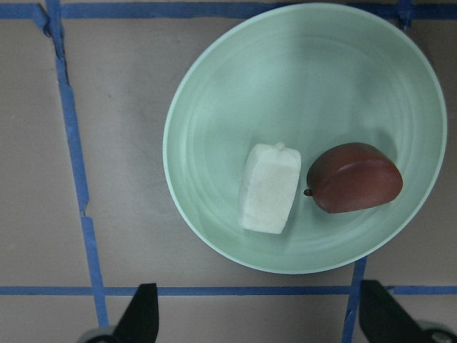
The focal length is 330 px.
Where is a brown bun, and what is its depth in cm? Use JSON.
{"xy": [355, 178], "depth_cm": 22.7}
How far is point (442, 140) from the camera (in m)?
0.231
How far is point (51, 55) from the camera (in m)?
0.234
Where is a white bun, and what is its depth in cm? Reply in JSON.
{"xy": [270, 187], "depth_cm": 22.2}
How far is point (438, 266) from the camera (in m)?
0.302
